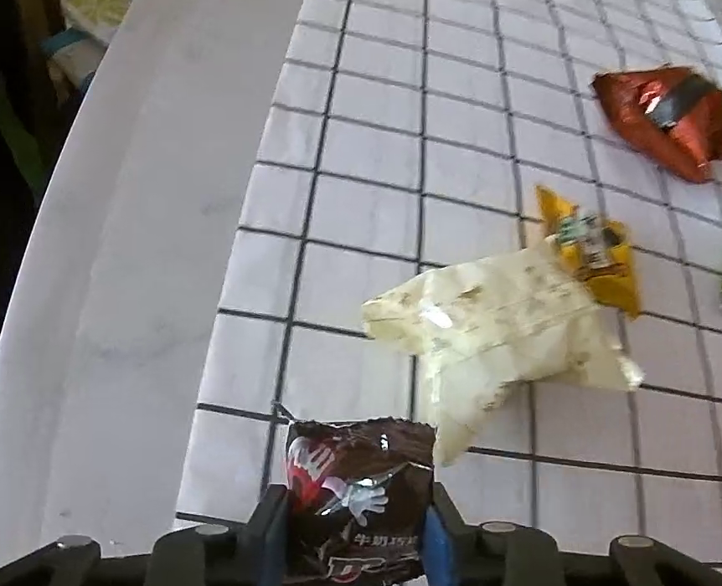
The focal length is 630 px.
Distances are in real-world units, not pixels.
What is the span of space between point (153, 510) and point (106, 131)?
0.564ft

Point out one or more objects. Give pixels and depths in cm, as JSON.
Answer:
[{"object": "dark brown chocolate packet", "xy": [352, 487], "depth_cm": 12.9}, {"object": "checked tablecloth", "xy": [445, 43], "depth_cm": 34.9}]

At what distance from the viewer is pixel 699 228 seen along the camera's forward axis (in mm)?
311

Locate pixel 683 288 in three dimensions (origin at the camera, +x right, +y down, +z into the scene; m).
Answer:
(0.159, -0.005, 0.283)

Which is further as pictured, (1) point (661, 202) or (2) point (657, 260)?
(1) point (661, 202)

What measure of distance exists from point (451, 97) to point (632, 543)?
27.2 cm

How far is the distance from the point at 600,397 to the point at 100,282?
201 mm

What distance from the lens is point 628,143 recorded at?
327 millimetres

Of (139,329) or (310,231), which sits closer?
(139,329)

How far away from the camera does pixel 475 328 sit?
19.8 centimetres

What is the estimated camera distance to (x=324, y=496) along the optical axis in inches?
5.10

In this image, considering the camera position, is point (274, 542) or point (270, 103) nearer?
point (274, 542)

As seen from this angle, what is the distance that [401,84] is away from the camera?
0.318 m

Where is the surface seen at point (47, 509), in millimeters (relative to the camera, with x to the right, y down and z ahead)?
(-101, 67, 175)

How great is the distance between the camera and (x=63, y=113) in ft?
2.238

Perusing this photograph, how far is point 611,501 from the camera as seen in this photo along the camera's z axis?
214 mm

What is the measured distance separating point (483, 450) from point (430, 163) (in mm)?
138

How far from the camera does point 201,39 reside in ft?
1.022
